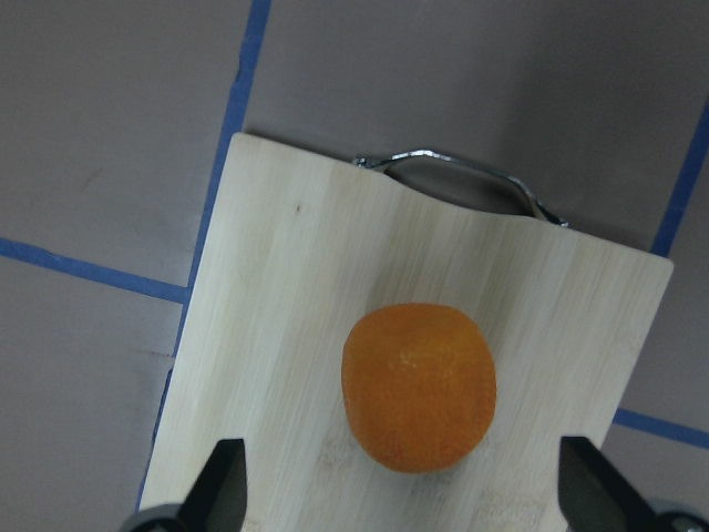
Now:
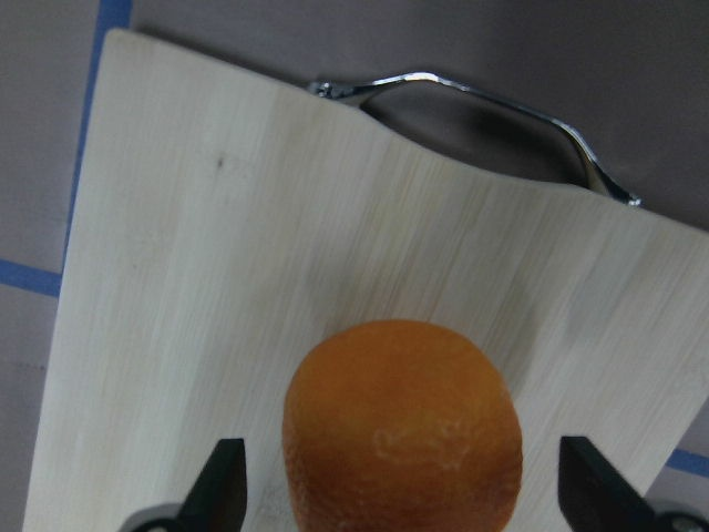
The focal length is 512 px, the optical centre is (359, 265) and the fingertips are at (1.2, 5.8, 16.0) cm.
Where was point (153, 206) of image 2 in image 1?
[255, 237]
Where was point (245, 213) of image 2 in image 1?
[313, 239]
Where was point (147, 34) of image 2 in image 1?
[256, 135]
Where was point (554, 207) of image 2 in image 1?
[511, 229]
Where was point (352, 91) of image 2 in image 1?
[379, 163]
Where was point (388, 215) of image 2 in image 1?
[404, 237]
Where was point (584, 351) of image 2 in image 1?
[543, 327]
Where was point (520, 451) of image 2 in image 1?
[493, 375]
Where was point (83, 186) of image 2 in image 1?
[210, 227]
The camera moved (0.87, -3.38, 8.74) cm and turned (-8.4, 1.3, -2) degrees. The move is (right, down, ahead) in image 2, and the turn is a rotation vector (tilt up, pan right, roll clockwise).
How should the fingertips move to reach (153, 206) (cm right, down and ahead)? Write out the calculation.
Match in image 1: (255, 237)
Lens distortion: small
With the camera's turn undone = (255, 237) rotated by (8.4, -1.3, 2) degrees = (243, 156)
Shift in x = 243 − 153 = 90 px
Pixels from centre = 243 − 359 = -116 px
Depth = (focal length × move right − pixels from centre × move ahead) / shift = (512 × 0.87 − (-116) × 8.74) / 90 = (445.44 − (-1013.84)) / 90 = 1459.28 / 90 = 16.2 cm
Right of the camera = (x − centre x) × depth / focal length = (153 − 359) × 16.2 / 512 = -6.5 cm
Down from the camera = (y − centre y) × depth / focal length = (206 − 265) × 16.2 / 512 = -1.9 cm
Offset = (right, down, depth) − fingertips = (-6.5, -1.9, 16.2) − (1.2, 5.8, 16.0) = (-7.7, -7.7, 0.2) cm
Is that point where the fingertips would close? no
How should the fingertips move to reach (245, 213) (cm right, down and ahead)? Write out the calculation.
Match in image 1: (313, 239)
Lens distortion: small
With the camera's turn undone = (313, 239) rotated by (8.4, -1.3, 2) degrees = (303, 161)
Shift in x = 303 − 245 = 58 px
Pixels from centre = 303 − 359 = -56 px
Depth = (focal length × move right − pixels from centre × move ahead) / shift = (512 × 0.87 − (-56) × 8.74) / 58 = (445.44 − (-489.44)) / 58 = 934.88 / 58 = 16.1 cm
Right of the camera = (x − centre x) × depth / focal length = (245 − 359) × 16.1 / 512 = -3.6 cm
Down from the camera = (y − centre y) × depth / focal length = (213 − 265) × 16.1 / 512 = -1.6 cm
Offset = (right, down, depth) − fingertips = (-3.6, -1.6, 16.1) − (1.2, 5.8, 16.0) = (-4.8, -7.4, 0.1) cm
Is that point where the fingertips would close? no
